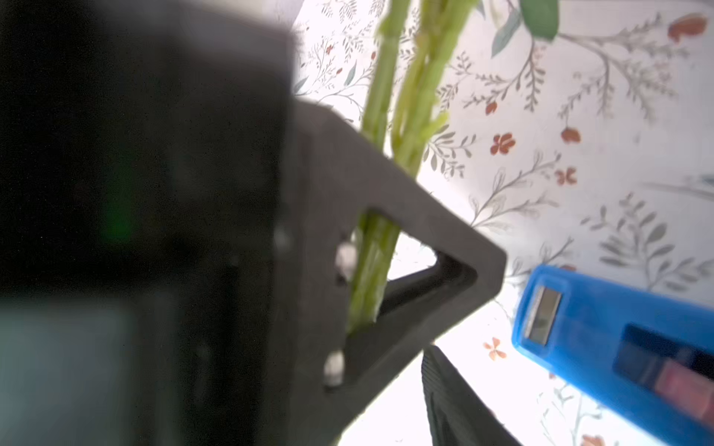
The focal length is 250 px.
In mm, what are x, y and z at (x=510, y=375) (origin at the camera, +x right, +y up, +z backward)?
(99, -93, -157)

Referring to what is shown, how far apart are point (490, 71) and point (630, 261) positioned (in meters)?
0.157

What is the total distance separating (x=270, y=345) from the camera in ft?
0.116

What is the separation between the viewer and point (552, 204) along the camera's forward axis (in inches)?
6.42

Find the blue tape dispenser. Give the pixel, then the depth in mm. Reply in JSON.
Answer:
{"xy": [618, 339], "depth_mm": 113}

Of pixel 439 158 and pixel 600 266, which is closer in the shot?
pixel 600 266

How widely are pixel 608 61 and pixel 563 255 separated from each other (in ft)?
0.399

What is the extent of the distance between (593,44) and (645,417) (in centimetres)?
20.2

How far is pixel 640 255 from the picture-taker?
0.136 metres

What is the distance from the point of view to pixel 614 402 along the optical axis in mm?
109

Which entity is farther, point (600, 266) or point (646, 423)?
point (600, 266)

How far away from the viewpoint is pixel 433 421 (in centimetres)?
8.4

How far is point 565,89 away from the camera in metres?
0.172

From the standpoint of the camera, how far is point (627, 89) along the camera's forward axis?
0.153 metres

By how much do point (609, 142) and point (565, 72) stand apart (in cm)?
5.7

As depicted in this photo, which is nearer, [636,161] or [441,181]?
[636,161]

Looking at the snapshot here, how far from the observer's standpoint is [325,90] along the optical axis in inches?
12.83

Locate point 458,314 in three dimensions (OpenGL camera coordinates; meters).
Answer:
(0.028, -0.024, -0.067)
